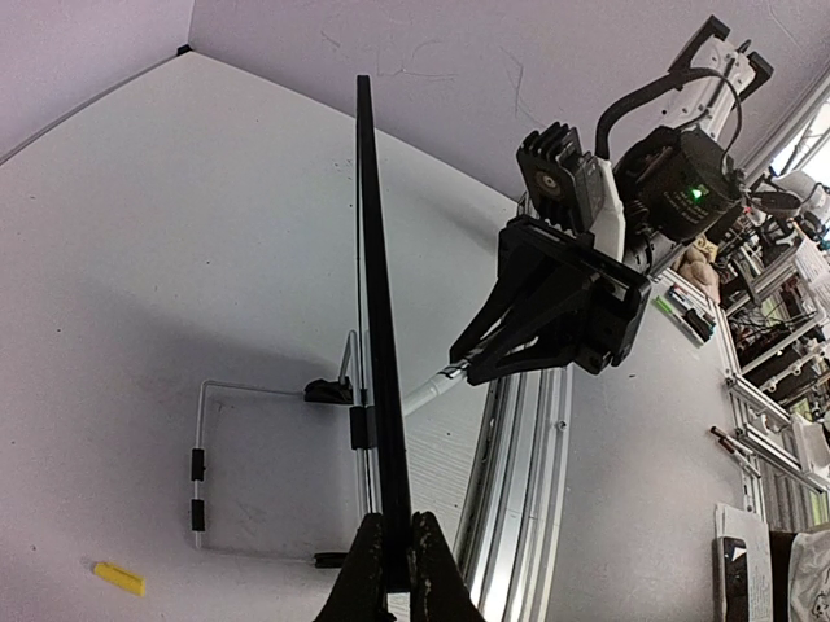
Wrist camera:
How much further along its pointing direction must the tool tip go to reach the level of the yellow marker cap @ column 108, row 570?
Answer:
2.7 inches.
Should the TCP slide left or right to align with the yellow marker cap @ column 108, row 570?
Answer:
Left.
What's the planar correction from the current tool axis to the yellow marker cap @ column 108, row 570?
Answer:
9.0 inches left; 8.0 inches down.
